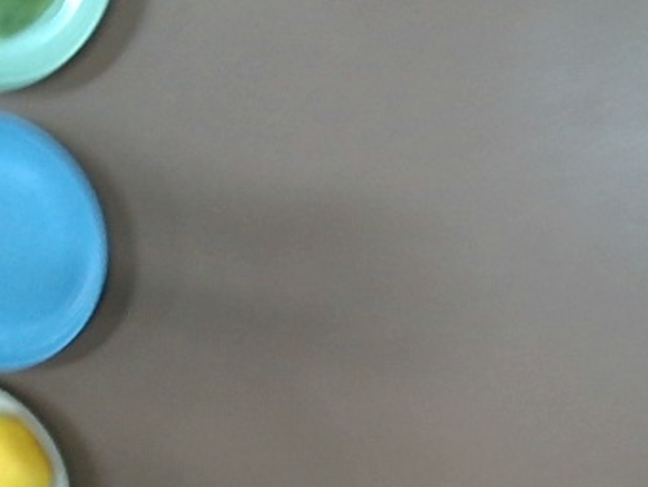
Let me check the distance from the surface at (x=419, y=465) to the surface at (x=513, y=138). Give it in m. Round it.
0.26 meters
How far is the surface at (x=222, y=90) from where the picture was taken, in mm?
562 millimeters, roughly.
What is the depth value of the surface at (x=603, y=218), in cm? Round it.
About 51 centimeters.
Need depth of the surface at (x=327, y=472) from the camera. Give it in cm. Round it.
About 58 centimeters from the camera.
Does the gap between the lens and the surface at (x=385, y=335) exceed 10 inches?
Yes.
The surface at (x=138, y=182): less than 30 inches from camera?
Yes.
